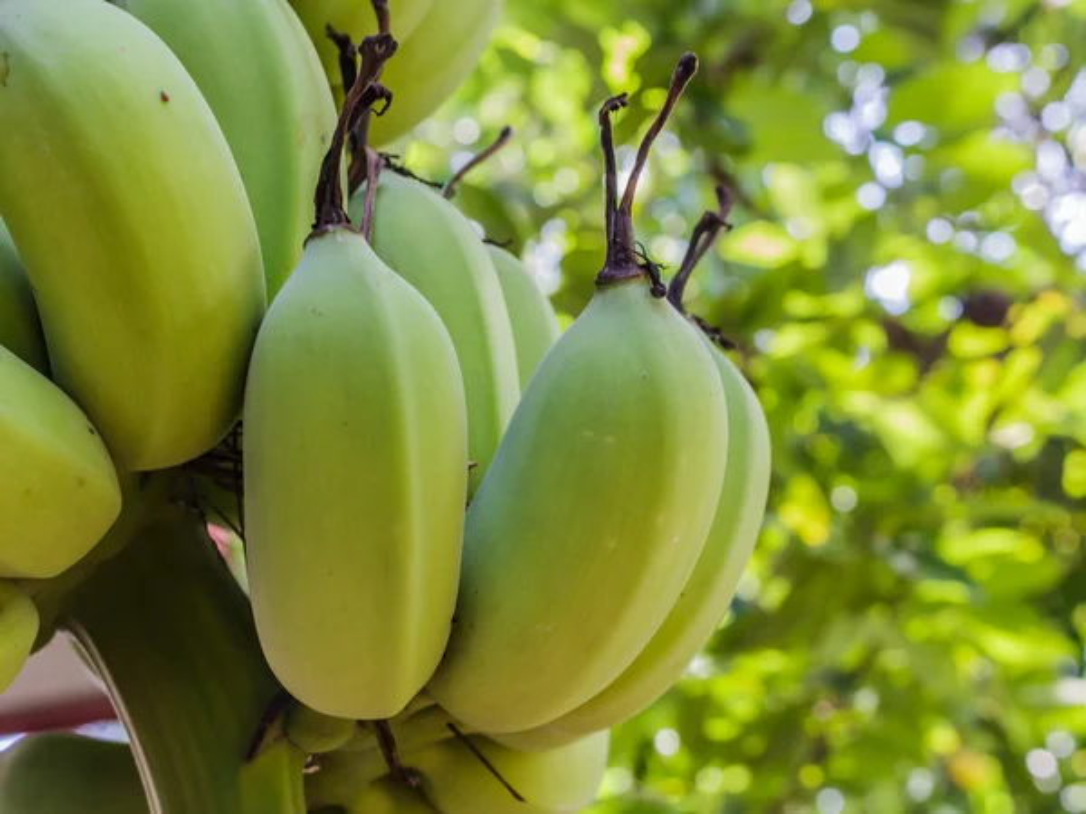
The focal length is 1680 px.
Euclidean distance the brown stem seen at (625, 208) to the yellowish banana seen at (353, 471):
0.088 m.
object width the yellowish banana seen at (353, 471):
0.045 m.
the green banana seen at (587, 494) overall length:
0.149 m.
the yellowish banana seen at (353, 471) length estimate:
0.140 m.
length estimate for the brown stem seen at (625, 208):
0.054 m.
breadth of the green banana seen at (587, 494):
0.048 m.
